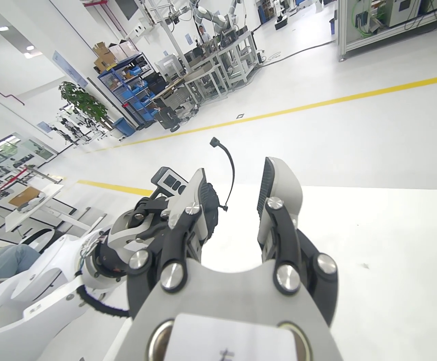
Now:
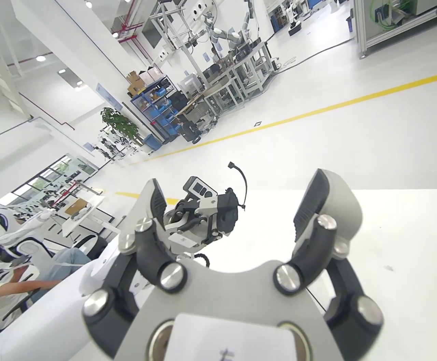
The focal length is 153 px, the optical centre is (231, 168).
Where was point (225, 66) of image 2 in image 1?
[209, 51]
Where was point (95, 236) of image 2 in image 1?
[51, 230]
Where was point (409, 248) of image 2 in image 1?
[384, 245]
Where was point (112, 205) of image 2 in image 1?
[73, 195]
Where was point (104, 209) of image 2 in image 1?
[64, 199]
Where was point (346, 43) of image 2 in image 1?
[328, 45]
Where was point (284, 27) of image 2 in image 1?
[270, 20]
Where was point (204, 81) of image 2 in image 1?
[185, 65]
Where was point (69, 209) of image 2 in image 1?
[15, 199]
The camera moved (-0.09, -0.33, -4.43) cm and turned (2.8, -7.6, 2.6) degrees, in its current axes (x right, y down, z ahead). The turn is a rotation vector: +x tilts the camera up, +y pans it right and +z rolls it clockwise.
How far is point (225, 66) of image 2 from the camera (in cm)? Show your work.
In image 1: (209, 51)
Lens distortion: small
With the camera's turn undone = (209, 51) rotated by (-2.8, 7.6, -2.6) degrees = (225, 64)
Disparity in y = 64 - 66 = -2 px, too small to triangulate
Depth ~ 373.6 cm
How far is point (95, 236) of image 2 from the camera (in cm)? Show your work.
In image 1: (51, 230)
Lens distortion: small
With the camera's turn undone = (51, 230) rotated by (-2.8, 7.6, -2.6) degrees = (93, 237)
Disparity in x = 93 - 95 = -2 px, too small to triangulate
Depth ~ 228.5 cm
